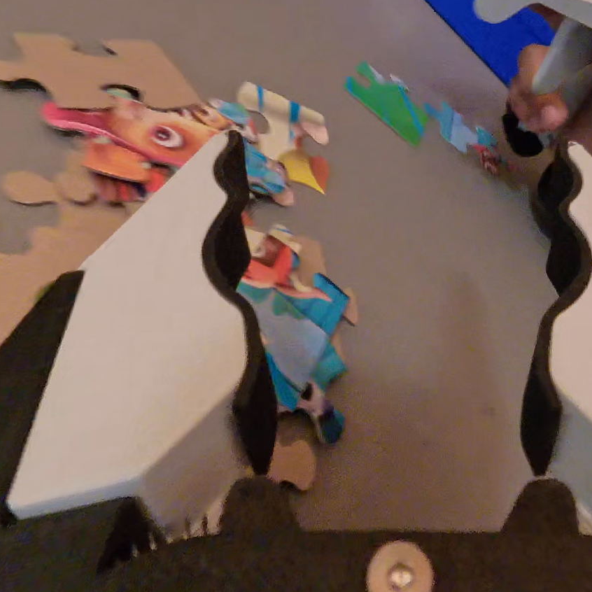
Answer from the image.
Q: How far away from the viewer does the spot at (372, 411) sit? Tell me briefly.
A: Somewhere near 0.231 meters.
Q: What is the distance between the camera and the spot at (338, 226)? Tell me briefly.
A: About 0.269 meters from the camera.
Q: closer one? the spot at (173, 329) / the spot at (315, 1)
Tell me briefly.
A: The nearer one is the spot at (173, 329).
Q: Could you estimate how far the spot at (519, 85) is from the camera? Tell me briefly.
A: Estimated at 0.285 meters.
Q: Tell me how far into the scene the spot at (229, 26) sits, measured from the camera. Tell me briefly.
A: 0.297 meters.
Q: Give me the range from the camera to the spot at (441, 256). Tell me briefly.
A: I'd say 0.298 meters.
